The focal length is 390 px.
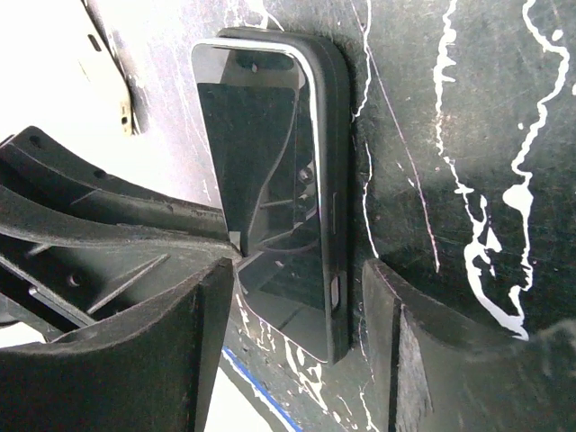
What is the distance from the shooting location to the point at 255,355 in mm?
340

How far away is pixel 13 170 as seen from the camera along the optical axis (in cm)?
19.7

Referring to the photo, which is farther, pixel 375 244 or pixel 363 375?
pixel 363 375

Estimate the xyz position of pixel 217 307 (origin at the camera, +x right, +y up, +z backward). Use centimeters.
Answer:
(-2.2, -2.9, -12.6)

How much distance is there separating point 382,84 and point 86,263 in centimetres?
16.3

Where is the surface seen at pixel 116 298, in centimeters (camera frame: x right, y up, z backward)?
(-8.7, -4.2, -20.4)

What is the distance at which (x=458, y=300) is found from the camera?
11.9 cm

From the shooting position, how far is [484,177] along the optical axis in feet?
0.317

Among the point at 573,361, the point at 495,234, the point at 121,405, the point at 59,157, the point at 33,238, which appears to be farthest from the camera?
the point at 59,157

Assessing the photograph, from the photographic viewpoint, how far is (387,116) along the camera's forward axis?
0.116 m

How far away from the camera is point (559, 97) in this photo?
0.076 metres

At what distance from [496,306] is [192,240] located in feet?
0.455

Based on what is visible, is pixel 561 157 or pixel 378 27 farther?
pixel 378 27

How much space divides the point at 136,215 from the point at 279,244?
0.279 ft

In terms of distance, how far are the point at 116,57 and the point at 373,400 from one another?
12.53 inches

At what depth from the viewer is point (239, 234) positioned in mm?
198

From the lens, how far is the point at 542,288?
0.310 feet

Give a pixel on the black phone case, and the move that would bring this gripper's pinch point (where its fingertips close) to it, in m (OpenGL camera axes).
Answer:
(341, 172), offset (0.015, 0.034, 0.015)
